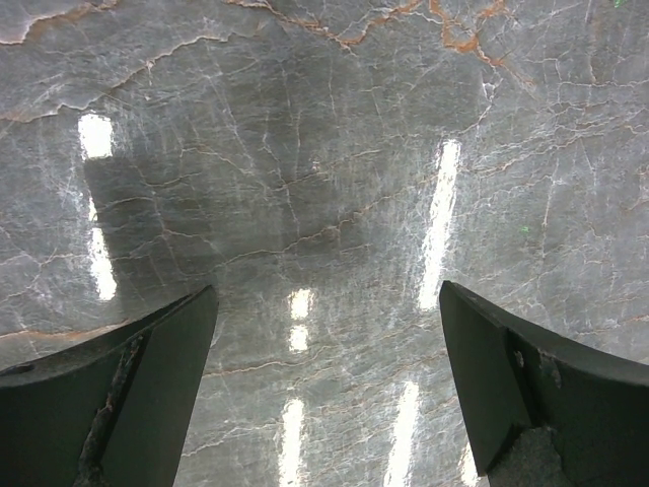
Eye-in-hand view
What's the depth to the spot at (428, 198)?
17cm.
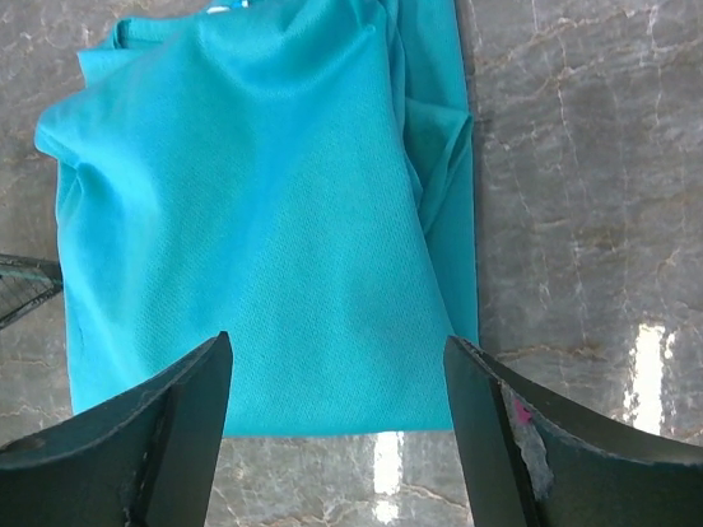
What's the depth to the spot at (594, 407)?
18cm.
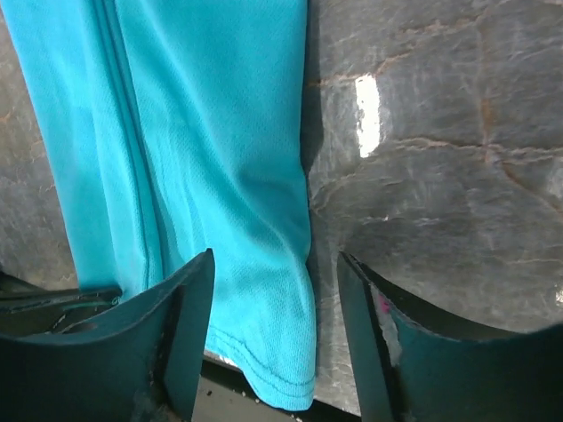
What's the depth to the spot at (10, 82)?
26cm.
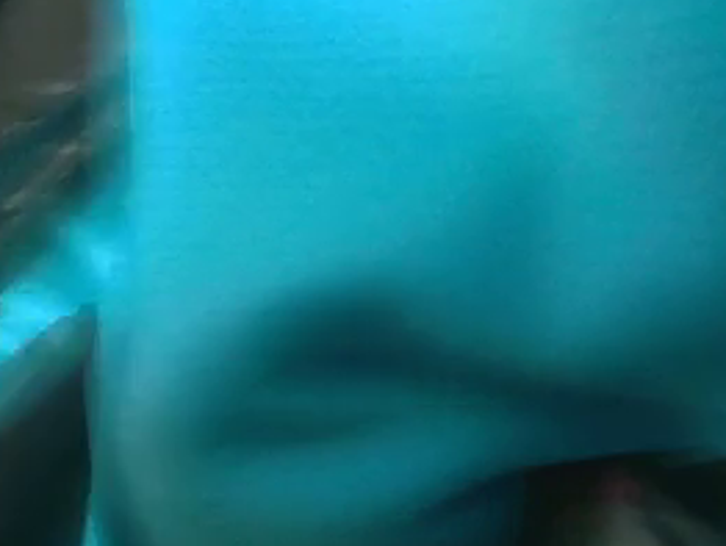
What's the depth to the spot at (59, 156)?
16cm.
